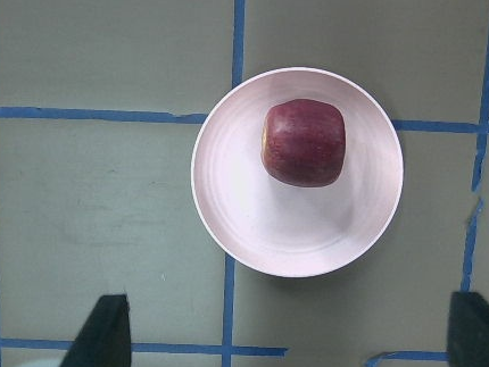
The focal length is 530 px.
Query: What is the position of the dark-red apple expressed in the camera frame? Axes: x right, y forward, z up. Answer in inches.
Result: [1.8, 17.0, 1.1]
